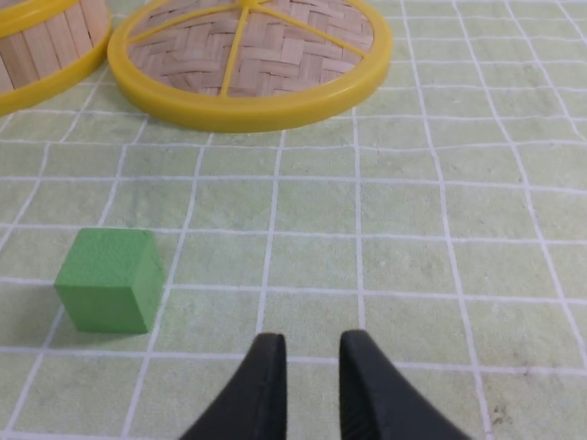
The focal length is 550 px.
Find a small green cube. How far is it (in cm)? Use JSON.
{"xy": [109, 279], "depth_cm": 23.6}
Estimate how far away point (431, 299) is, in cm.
26.7
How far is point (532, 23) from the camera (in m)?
0.47
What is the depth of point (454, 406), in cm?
22.8
